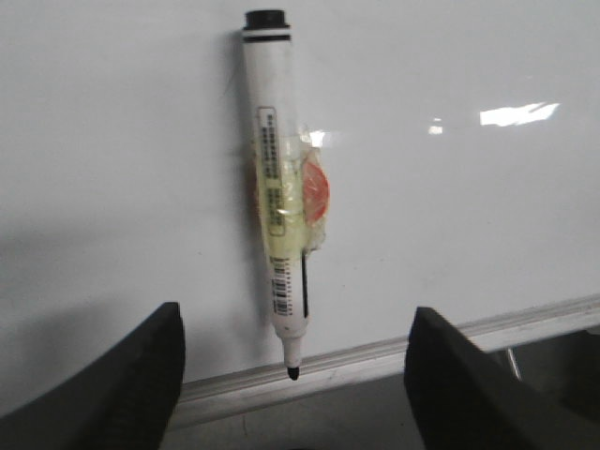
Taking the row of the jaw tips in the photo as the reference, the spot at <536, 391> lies below it.
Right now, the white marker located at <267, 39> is 0.088 meters from the gripper tips.
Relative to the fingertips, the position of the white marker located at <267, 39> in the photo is higher.
